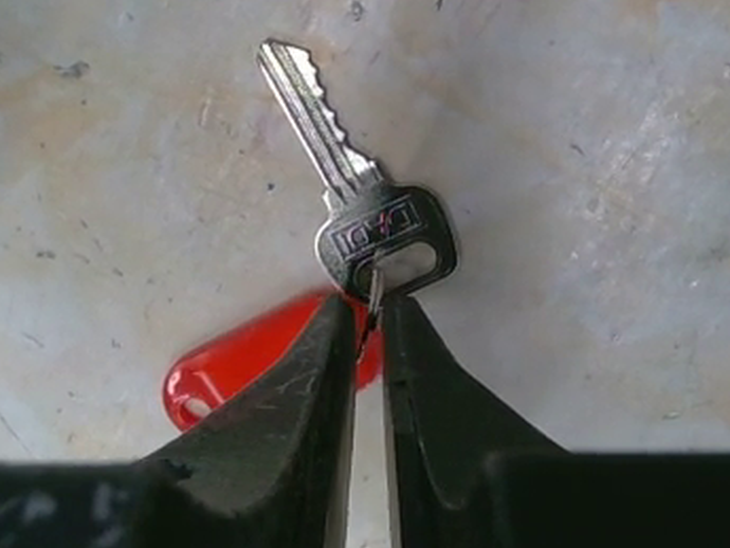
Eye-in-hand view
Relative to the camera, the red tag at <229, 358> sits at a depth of 165 millimeters.
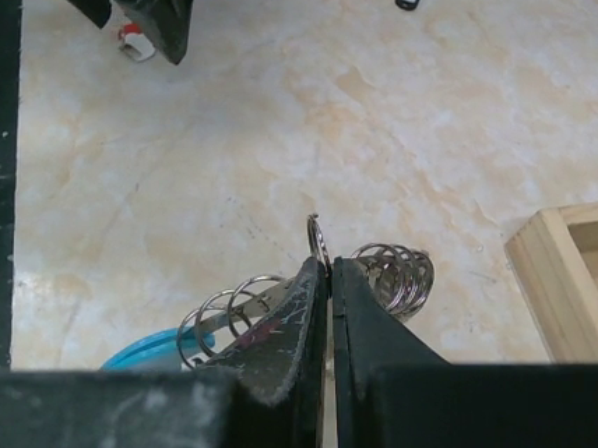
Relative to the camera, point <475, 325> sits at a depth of 347 millimeters.
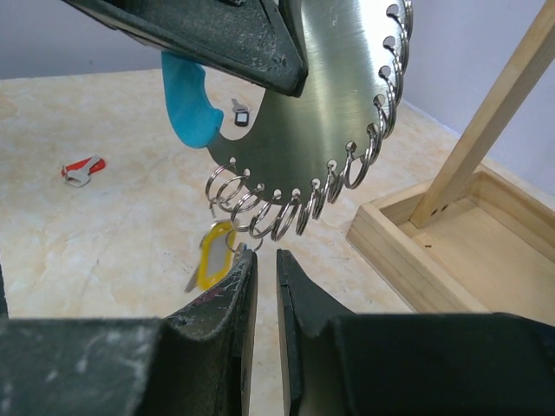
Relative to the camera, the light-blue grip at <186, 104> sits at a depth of 156 millimeters.
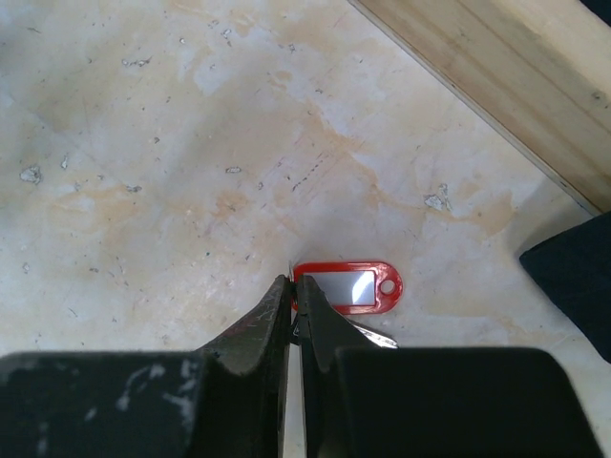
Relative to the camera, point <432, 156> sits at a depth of 158 millimeters.
